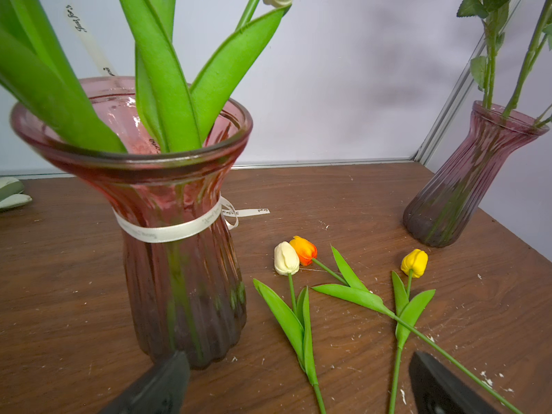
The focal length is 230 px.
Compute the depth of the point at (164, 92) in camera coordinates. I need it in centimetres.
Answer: ~12.8 centimetres
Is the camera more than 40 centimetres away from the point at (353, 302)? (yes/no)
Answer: No
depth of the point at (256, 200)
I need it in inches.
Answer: ~17.3 inches
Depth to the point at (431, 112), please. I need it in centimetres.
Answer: ~63.5 centimetres
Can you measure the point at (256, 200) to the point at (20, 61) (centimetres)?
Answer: ~36.6 centimetres
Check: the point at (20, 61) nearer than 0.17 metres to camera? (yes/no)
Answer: Yes
